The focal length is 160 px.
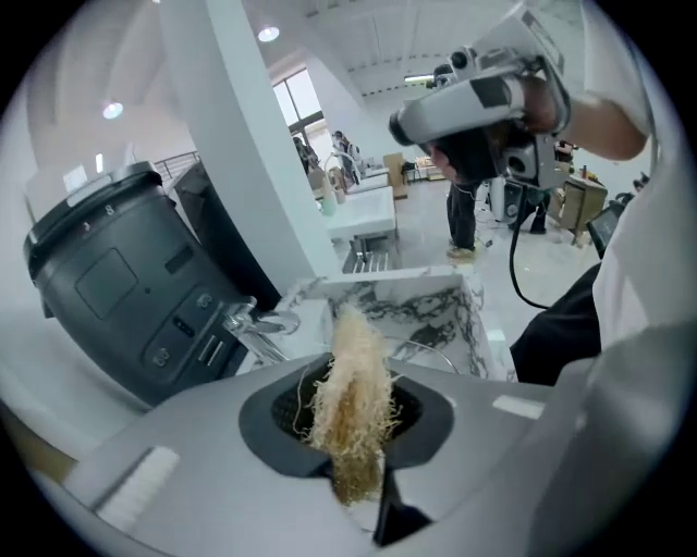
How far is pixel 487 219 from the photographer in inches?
67.64

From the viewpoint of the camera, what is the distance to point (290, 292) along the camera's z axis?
41.8cm

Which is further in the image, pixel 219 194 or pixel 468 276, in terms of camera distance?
pixel 219 194

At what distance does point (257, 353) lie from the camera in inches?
9.56

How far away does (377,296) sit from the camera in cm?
38.6

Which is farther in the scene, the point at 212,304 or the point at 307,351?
the point at 212,304

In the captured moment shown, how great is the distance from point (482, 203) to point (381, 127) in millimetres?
3444

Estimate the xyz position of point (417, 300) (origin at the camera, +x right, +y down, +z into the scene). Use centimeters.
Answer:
(17.0, 5.8, 36.4)

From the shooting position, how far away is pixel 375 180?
66.83 inches

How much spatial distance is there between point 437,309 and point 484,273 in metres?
1.253

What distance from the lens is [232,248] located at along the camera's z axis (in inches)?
29.05

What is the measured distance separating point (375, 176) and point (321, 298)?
2.017m

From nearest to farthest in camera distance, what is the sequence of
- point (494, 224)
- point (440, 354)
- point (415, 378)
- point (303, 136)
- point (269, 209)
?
point (415, 378)
point (440, 354)
point (269, 209)
point (494, 224)
point (303, 136)

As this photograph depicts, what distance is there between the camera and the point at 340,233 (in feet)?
2.394

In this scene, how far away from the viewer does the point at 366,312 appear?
43.6 cm

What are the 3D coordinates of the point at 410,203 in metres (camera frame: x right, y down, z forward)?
(1.161, -1.288, 2.679)

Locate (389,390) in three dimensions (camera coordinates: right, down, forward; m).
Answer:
(0.023, 0.060, 0.075)

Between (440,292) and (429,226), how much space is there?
196.0 centimetres

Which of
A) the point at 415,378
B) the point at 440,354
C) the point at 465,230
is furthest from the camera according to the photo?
the point at 465,230

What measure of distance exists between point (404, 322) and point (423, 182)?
4.340 meters

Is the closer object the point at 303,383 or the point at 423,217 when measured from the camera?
the point at 303,383

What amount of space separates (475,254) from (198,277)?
199.7 cm

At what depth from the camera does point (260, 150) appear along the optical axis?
1.103ft
